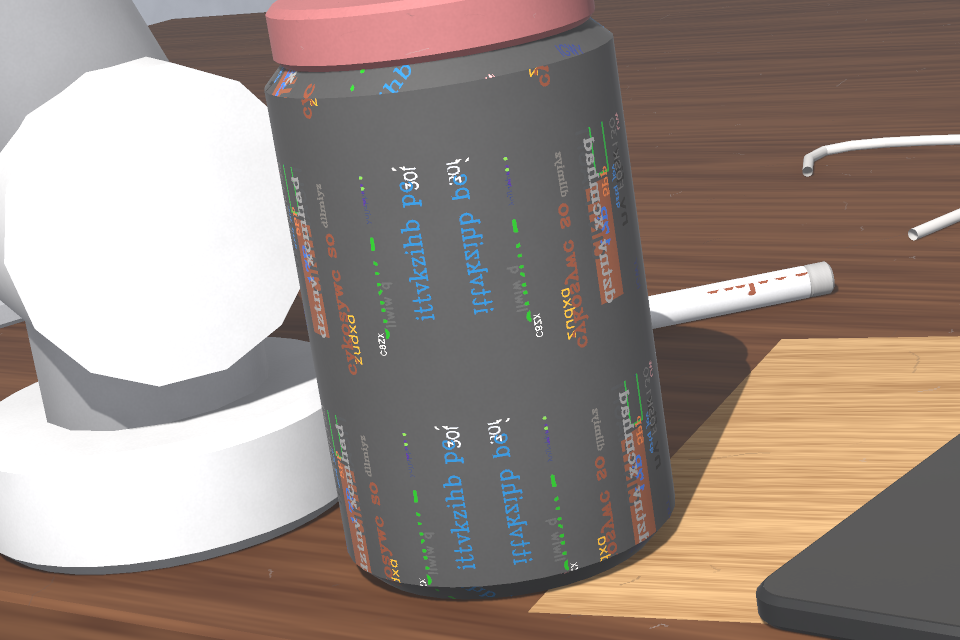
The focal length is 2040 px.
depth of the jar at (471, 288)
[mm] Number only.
479
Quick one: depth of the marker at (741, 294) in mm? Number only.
713
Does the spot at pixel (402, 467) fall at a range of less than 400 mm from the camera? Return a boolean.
False
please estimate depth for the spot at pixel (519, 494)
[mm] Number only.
493
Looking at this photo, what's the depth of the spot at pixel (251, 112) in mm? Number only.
551
